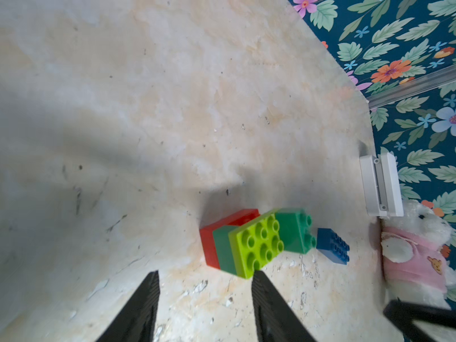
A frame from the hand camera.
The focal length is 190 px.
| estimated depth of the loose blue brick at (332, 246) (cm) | 28.1 |
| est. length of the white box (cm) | 13.6 |
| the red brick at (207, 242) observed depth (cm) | 16.6 |
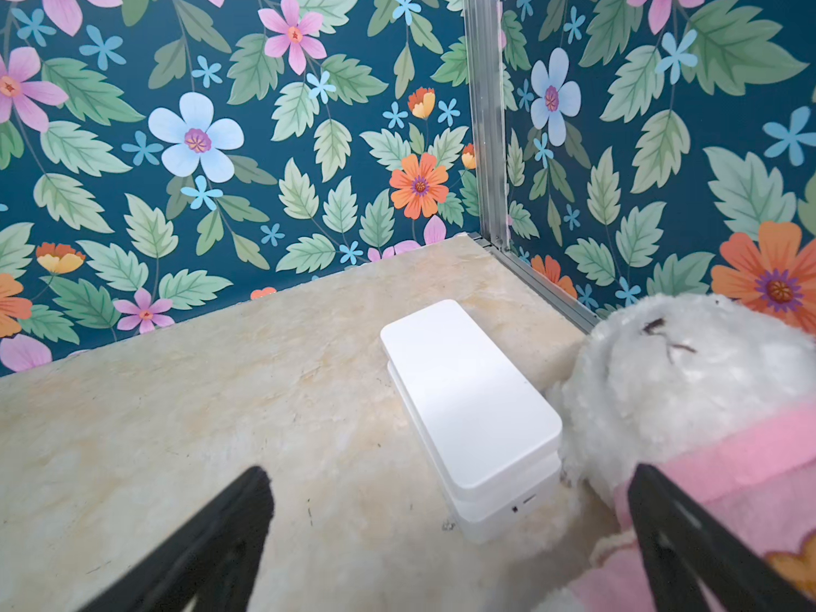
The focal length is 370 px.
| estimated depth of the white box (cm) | 23.2 |
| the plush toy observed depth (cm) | 15.0 |
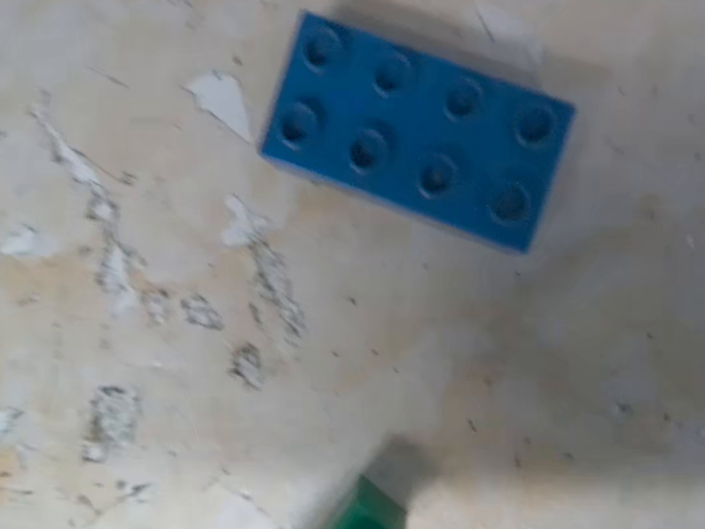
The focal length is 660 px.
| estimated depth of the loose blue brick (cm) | 14.1 |
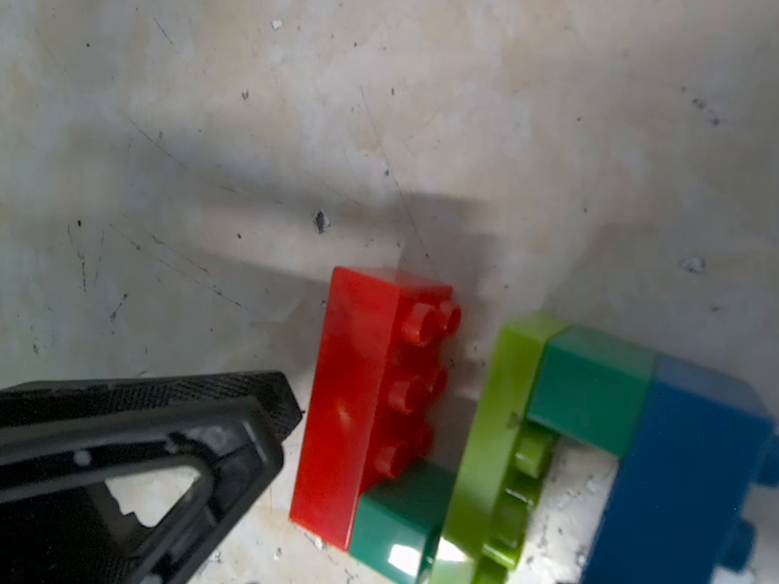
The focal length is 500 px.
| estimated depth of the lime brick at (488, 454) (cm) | 10.4 |
